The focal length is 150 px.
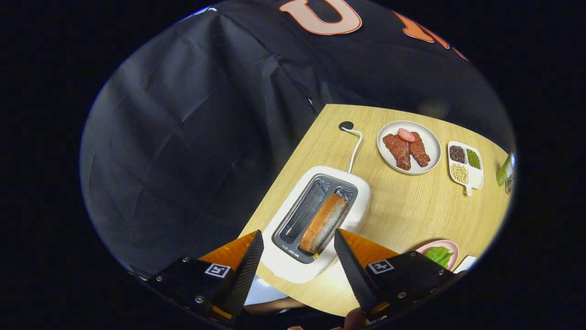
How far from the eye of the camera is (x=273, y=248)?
210 millimetres

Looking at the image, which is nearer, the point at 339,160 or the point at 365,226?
the point at 365,226

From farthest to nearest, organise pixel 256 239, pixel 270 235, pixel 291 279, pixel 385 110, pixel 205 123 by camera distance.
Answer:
pixel 205 123, pixel 385 110, pixel 270 235, pixel 291 279, pixel 256 239

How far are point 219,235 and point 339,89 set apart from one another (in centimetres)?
119.2

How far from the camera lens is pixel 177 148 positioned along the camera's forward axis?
48.9cm

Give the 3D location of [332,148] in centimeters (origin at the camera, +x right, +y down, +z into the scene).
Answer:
(11.8, -8.7, 49.4)

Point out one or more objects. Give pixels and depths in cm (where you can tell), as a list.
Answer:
- bread slice (323, 223): 16.0 cm
- tabletop (403, 206): 29.4 cm
- pink tray (451, 248)

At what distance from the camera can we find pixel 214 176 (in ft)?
2.179

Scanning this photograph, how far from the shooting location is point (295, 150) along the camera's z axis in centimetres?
57.4

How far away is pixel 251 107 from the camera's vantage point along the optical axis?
2.378 ft

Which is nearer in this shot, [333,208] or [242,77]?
[333,208]

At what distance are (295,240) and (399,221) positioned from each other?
257 millimetres

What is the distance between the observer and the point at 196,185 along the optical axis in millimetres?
596

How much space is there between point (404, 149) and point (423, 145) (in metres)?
0.080

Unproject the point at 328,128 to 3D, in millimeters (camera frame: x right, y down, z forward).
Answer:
(119, -189, 555)

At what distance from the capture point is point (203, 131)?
22.08 inches

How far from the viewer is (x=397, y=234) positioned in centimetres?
26.3

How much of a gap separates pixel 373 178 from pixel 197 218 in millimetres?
807
